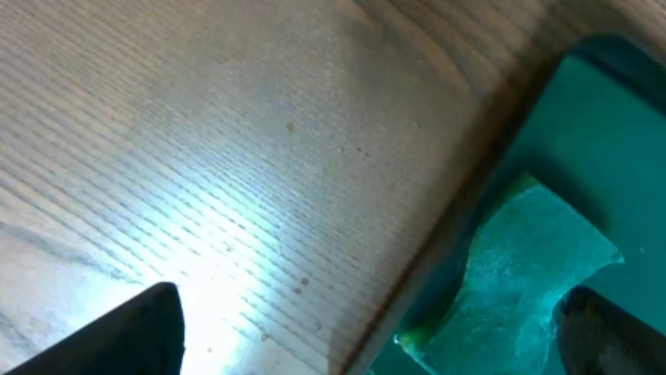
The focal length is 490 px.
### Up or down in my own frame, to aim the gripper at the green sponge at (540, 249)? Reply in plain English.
To aim directly at the green sponge at (540, 249), the end effector must shift, in its own frame, down.

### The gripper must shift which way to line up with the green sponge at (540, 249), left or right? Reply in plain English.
Relative to the end effector, the green sponge at (540, 249) falls on the right.

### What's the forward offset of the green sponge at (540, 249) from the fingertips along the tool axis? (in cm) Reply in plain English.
Moving straight along its axis, the tool tip reaches the level of the green sponge at (540, 249) after 13.3 cm.

